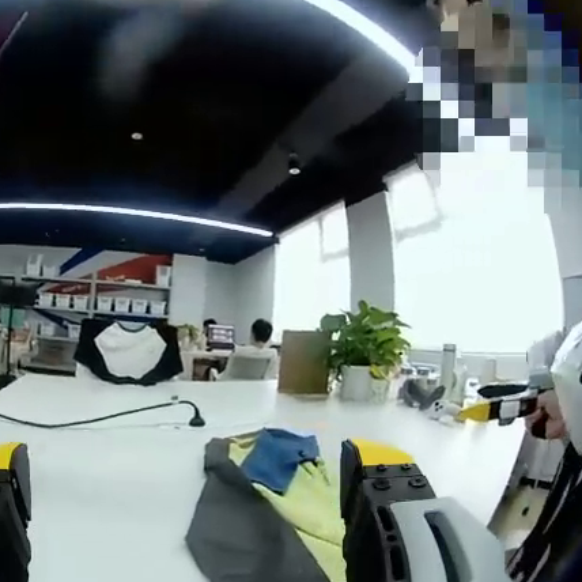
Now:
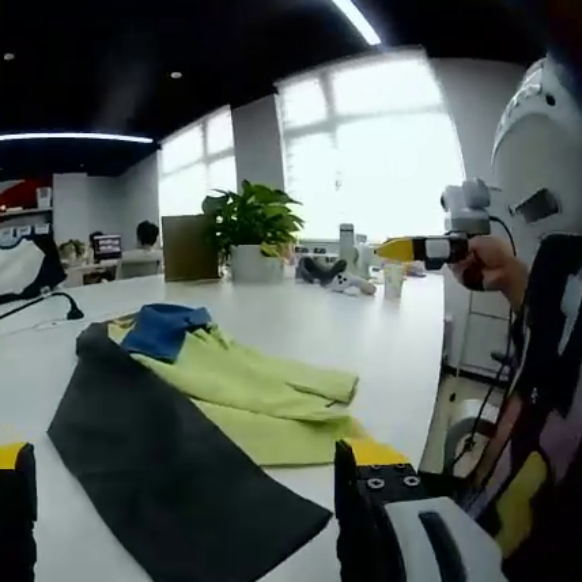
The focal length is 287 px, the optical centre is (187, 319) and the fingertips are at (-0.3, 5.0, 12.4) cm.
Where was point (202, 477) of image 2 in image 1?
out of view
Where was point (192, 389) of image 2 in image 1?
[297, 521]
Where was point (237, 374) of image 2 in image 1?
[334, 511]
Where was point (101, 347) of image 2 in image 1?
[226, 469]
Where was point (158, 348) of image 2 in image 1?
[273, 479]
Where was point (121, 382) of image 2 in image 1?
[242, 507]
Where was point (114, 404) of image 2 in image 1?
[236, 526]
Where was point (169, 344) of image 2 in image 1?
[282, 475]
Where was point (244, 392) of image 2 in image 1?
[338, 529]
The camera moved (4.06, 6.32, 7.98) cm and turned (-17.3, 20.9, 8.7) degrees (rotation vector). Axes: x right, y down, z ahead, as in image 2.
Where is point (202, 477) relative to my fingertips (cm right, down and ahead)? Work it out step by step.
Same point in image 1: out of view, so can't triangulate
Estimated depth ≈ 15.0 cm
Right of the camera ≈ 0.9 cm
Down from the camera ≈ 9.3 cm
From the fingertips = (right, down, depth) - fingertips = (0.9, 9.3, 15.0) - (-0.3, 5.0, 12.4) = (1.2, 4.3, 2.6) cm
Between the fingers? no
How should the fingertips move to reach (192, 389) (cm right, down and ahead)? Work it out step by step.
Same point in image 1: (297, 521)
Lens distortion: too large to triangulate
Estimated depth ≈ 24.6 cm
Right of the camera ≈ 0.4 cm
Down from the camera ≈ 6.2 cm
From the fingertips = (right, down, depth) - fingertips = (0.4, 6.2, 24.6) - (-0.3, 5.0, 12.4) = (0.7, 1.2, 12.2) cm
Between the fingers? no
